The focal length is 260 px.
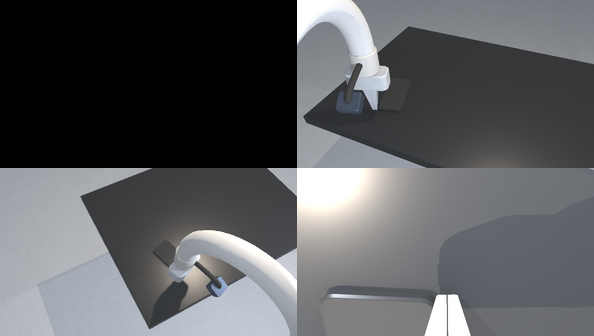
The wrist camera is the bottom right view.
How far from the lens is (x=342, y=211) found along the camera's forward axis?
133 millimetres

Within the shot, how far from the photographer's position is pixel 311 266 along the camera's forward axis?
0.150 meters

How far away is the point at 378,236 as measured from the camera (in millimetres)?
141

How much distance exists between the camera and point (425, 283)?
6.19 inches

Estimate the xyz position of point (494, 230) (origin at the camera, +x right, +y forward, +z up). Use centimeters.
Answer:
(2.6, 13.9, 1.1)

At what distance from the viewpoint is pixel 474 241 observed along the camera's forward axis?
14.3 cm

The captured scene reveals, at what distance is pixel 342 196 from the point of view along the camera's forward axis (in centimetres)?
12.9

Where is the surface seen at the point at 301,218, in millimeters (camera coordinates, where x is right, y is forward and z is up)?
(-74, 135, 17)

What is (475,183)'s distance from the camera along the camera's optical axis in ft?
0.414

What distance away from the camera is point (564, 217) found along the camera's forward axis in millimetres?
136

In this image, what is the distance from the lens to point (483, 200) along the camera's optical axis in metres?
0.131

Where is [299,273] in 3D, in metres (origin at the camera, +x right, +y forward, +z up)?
(-0.085, 0.153, -0.013)
